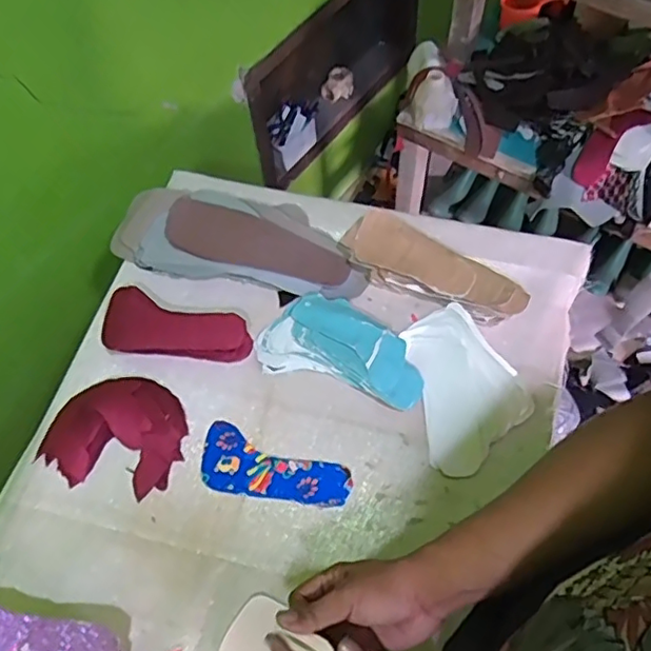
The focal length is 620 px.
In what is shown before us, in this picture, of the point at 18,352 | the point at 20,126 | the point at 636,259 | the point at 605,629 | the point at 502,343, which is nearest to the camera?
the point at 605,629

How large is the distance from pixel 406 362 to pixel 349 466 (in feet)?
0.469

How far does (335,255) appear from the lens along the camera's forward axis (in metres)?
0.851

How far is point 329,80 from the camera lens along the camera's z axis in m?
1.592

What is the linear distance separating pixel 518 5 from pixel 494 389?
81.1 centimetres

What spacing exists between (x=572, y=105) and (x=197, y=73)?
67.6 centimetres

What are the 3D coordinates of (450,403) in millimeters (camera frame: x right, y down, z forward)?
(149, 93, 743)

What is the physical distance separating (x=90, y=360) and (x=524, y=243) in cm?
58.5

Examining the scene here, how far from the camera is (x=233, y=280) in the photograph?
2.790ft

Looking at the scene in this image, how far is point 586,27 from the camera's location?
1.153 metres

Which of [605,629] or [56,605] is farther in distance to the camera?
[56,605]

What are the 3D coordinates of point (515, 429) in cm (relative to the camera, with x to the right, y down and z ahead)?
(22.1, 12.0, 72.3)

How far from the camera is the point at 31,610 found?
2.134ft

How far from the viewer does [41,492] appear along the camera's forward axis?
28.51 inches

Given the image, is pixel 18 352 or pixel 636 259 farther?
pixel 636 259

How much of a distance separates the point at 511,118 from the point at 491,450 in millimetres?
629

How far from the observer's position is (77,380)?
0.777 meters

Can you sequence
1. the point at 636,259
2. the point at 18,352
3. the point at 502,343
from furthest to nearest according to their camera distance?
the point at 636,259, the point at 18,352, the point at 502,343

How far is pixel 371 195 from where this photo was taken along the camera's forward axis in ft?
5.794

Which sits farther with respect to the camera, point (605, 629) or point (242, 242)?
point (242, 242)

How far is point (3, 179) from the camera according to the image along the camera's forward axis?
0.909 metres

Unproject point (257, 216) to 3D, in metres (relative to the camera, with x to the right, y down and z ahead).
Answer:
(-0.093, -0.149, 0.853)

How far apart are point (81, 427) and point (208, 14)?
0.792 meters
